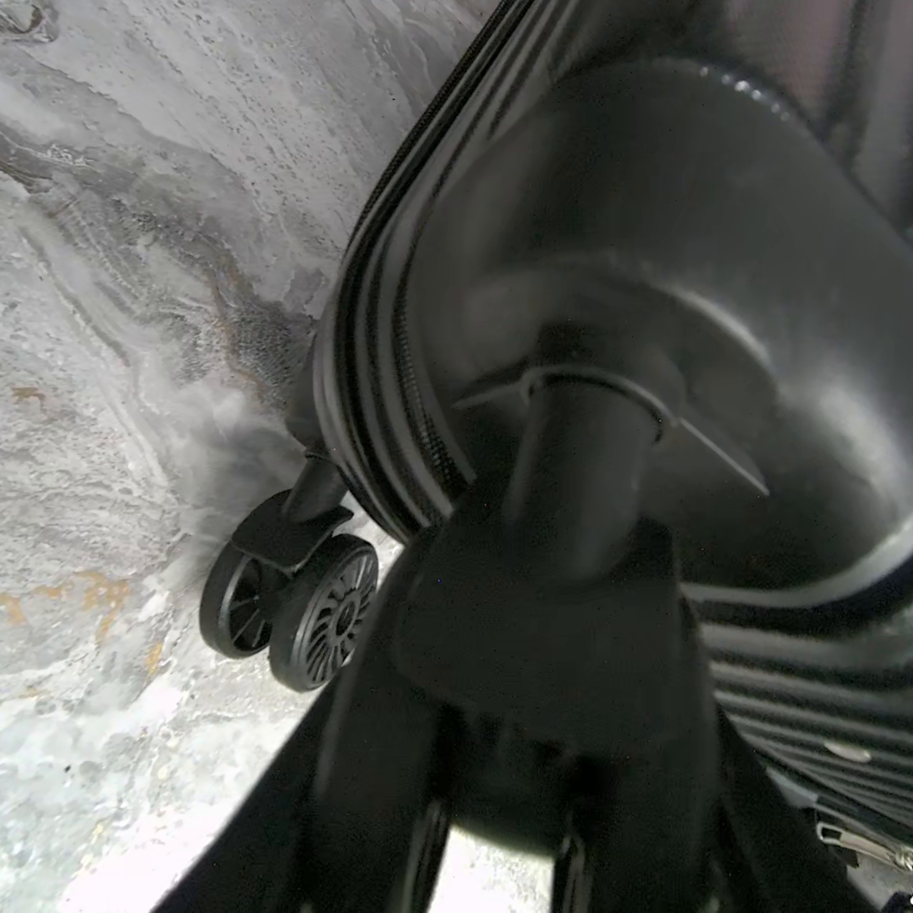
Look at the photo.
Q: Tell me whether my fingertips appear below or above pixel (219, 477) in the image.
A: below
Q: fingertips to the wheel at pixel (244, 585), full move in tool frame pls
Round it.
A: left 0.10 m, down 0.07 m and forward 0.09 m
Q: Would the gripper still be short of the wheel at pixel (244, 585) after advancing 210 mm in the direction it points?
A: no
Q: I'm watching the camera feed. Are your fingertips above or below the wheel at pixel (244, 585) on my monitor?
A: below
